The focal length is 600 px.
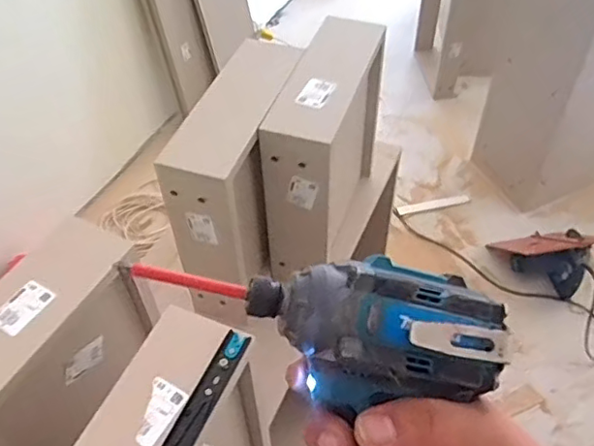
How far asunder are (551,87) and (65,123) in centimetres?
174.5

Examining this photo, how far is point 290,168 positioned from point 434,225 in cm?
121.0

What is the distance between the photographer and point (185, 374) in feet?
1.890

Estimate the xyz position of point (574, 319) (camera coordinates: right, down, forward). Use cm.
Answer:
(76.2, 26.5, 164.4)

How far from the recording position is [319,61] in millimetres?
904

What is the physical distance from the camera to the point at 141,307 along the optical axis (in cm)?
75.3

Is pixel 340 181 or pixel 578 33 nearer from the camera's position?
pixel 340 181

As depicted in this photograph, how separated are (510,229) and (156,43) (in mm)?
1383

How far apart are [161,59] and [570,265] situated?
5.051 feet

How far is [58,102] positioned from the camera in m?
2.338

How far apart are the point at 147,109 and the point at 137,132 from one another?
0.104 m

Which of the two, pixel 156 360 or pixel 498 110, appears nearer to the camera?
pixel 156 360

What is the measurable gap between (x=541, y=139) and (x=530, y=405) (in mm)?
772

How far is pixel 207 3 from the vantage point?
7.454ft

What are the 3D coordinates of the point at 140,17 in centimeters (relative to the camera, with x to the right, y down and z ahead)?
(-54.4, -71.5, 208.5)

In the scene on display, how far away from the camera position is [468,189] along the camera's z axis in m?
2.105

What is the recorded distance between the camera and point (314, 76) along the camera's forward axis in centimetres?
88.4

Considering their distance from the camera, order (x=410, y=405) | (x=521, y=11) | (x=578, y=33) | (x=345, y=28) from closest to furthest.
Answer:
(x=410, y=405)
(x=345, y=28)
(x=578, y=33)
(x=521, y=11)

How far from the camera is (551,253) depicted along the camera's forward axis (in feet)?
5.454

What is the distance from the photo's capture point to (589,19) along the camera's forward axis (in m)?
1.514

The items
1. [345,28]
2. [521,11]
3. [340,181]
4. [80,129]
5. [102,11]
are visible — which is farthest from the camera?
[80,129]

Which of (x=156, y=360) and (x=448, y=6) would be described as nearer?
(x=156, y=360)

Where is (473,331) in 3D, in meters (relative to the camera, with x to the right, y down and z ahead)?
(0.084, 0.051, 0.284)
